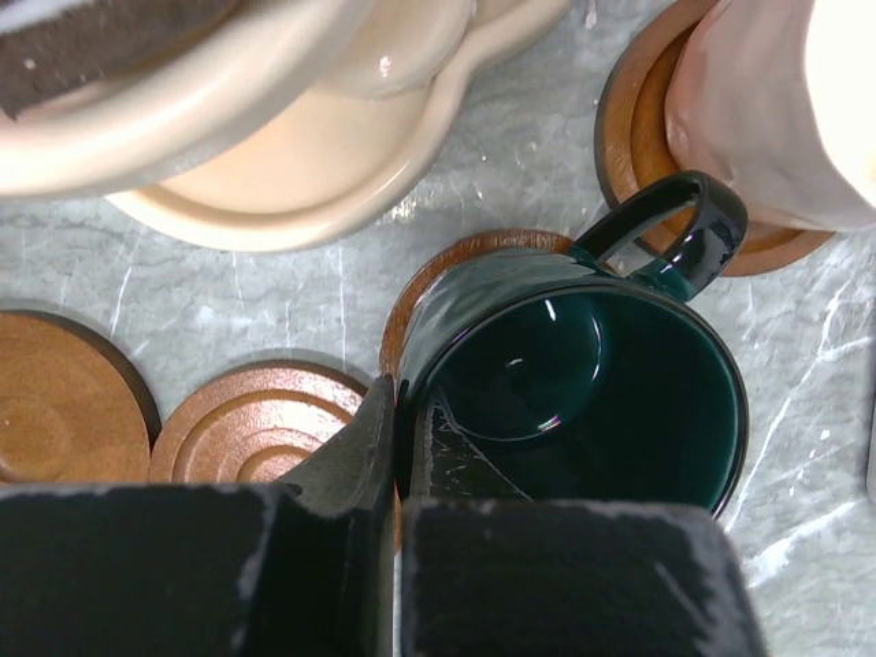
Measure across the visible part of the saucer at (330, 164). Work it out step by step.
True size: about 4.7 cm
Edges: (331, 85), (394, 202)
Size in the image = sqrt((394 - 331)^2 + (202 - 85)^2) = 133 px
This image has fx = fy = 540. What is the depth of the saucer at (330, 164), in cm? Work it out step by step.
Distance from the camera = focal length * true size / size in the image = 540 * 4.7 / 133 = 19.1 cm
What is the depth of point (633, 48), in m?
0.20
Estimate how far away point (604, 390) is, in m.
0.19
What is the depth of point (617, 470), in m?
0.17
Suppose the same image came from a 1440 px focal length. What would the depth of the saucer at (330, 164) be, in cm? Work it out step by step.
Distance from the camera = focal length * true size / size in the image = 1440 * 4.7 / 133 = 50.9 cm
